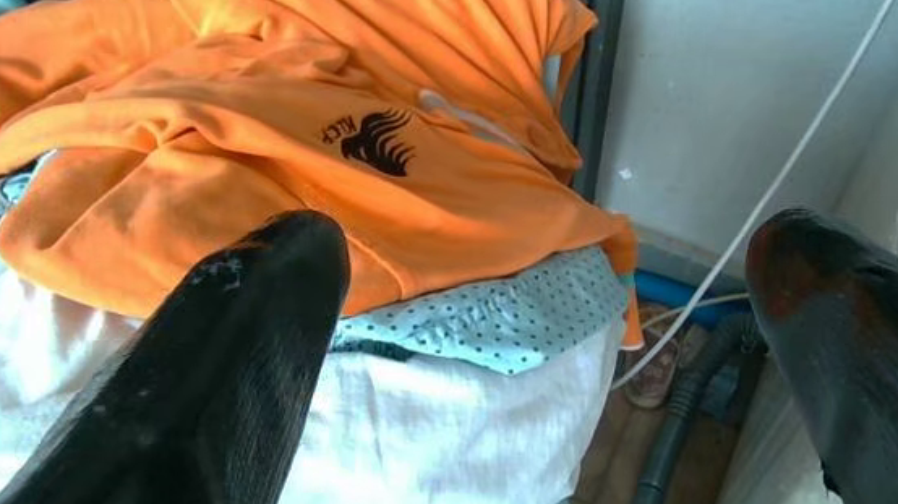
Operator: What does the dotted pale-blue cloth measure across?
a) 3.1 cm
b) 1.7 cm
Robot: a) 3.1 cm
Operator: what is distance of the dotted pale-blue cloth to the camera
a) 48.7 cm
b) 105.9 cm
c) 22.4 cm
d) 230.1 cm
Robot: c) 22.4 cm
